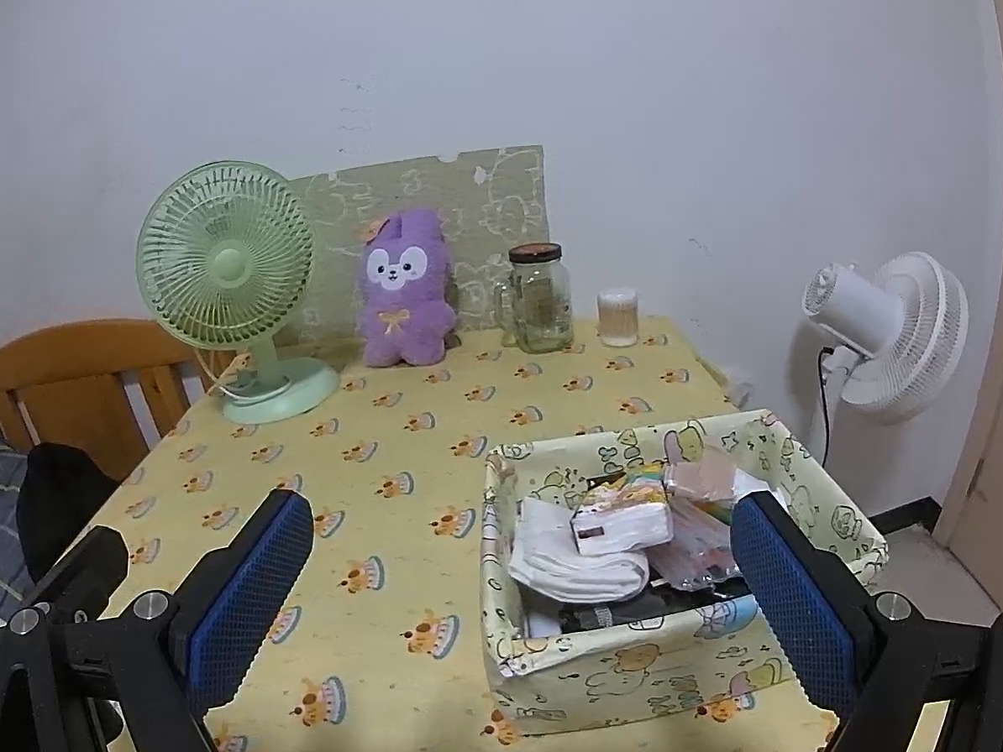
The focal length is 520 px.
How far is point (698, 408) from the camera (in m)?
0.53
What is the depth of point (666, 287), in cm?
82.0
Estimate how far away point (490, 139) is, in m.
0.72
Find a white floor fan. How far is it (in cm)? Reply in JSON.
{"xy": [900, 326], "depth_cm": 64.0}
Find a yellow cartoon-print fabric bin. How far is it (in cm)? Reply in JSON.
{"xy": [699, 660], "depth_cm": 19.8}
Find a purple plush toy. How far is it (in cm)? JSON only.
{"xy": [405, 269], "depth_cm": 70.2}
